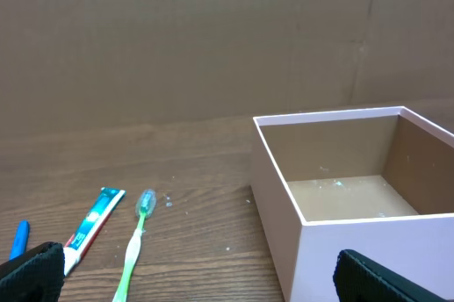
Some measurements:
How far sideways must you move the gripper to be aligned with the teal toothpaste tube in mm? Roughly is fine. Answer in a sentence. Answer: The lateral shift required before the jaws line up with the teal toothpaste tube is 125 mm left.
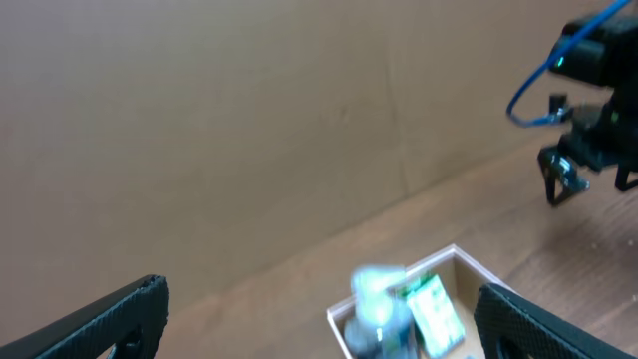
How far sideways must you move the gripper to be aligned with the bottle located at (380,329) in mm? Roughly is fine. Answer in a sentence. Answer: The lateral shift required before the jaws line up with the bottle located at (380,329) is 63 mm right.
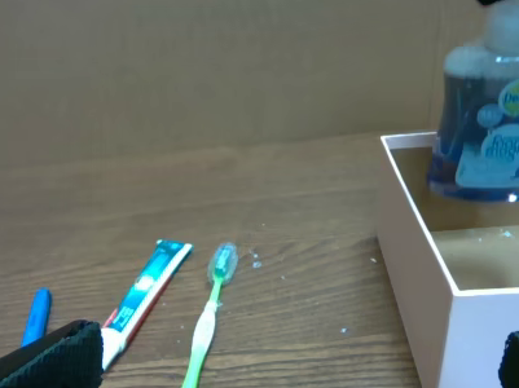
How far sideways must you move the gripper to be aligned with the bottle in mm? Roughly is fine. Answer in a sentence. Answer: The lateral shift required before the jaws line up with the bottle is 123 mm right.
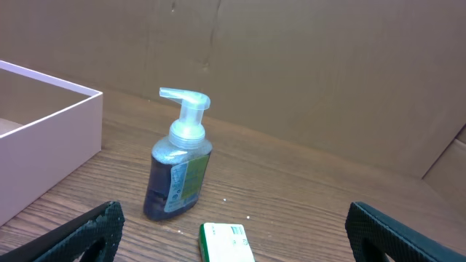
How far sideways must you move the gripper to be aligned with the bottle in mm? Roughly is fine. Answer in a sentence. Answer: The lateral shift required before the jaws line up with the bottle is 57 mm left.
